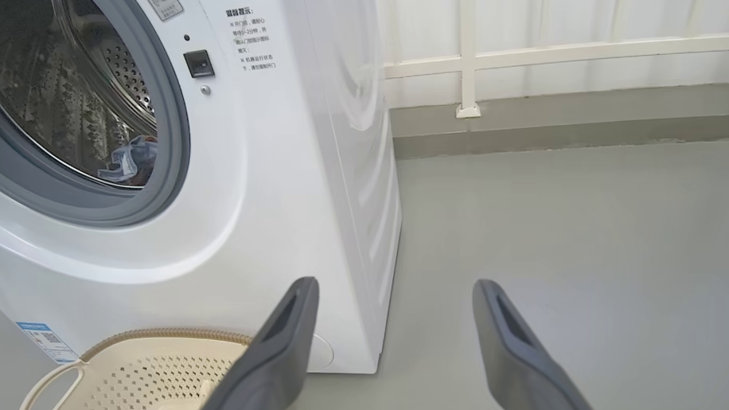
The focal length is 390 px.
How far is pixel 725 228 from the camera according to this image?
695 millimetres

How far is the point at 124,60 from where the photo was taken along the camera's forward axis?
70.9 cm

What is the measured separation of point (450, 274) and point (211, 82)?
524 mm

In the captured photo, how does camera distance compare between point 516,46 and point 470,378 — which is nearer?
point 470,378

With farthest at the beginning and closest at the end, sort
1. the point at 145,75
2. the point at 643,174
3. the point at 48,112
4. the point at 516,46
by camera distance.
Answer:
the point at 516,46 → the point at 643,174 → the point at 48,112 → the point at 145,75

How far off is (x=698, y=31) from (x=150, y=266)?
1.307m

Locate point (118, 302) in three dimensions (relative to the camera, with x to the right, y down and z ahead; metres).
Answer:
(-0.334, 0.134, 0.544)

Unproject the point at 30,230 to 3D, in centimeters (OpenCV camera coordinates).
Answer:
(-43.0, 3.3, 51.8)

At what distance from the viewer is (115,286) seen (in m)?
0.525

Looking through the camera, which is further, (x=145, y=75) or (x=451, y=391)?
(x=451, y=391)

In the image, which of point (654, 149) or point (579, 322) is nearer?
point (579, 322)

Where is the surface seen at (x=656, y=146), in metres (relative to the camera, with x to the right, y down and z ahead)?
(0.761, -0.154, 0.993)

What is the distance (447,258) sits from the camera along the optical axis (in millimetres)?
768

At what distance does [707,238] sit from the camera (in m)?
0.680

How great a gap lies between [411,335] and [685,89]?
3.649 feet

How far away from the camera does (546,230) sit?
78.5cm

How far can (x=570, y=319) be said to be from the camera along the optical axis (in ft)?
1.938

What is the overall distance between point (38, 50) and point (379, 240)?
62.9cm

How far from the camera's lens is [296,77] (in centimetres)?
33.5

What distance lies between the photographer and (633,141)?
101.5 cm

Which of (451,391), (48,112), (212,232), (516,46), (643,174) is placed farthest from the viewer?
(516,46)

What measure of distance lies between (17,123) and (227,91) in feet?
1.183

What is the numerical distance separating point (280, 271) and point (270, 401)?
1.305ft
